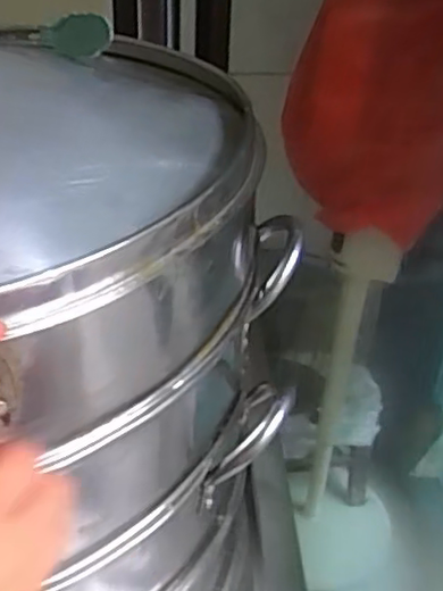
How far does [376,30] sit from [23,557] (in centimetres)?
82.0

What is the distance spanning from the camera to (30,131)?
0.434 metres

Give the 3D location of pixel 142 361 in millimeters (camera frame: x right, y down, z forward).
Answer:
(-43, 36, 390)

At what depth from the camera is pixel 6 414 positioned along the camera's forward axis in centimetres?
33.6

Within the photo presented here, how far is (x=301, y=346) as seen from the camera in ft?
5.337

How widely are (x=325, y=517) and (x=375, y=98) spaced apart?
3.054ft

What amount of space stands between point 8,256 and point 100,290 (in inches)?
1.91

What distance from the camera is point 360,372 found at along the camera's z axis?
154.0 centimetres

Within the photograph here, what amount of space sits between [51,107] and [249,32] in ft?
2.946

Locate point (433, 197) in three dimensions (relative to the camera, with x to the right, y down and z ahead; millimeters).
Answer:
(298, -142, 1092)

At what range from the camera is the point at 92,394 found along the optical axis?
0.370 meters

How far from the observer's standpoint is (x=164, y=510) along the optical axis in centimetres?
45.8

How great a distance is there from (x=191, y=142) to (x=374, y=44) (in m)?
0.559

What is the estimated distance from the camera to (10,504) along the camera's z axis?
29.1 cm

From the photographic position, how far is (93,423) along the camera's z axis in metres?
0.378

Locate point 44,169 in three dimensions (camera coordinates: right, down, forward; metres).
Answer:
(-0.101, -0.071, 0.405)

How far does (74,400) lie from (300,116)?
2.586ft

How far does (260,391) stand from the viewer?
56.8 cm
